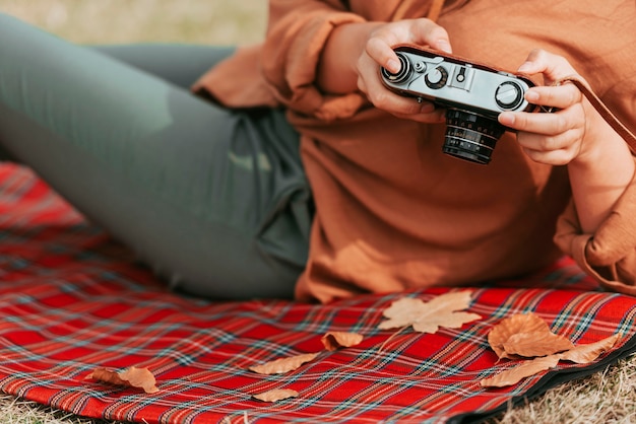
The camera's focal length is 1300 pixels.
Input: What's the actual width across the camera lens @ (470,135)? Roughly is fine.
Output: 5 centimeters
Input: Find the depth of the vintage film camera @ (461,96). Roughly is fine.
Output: 114 centimeters
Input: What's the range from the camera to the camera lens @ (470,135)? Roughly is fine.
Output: 116 centimeters
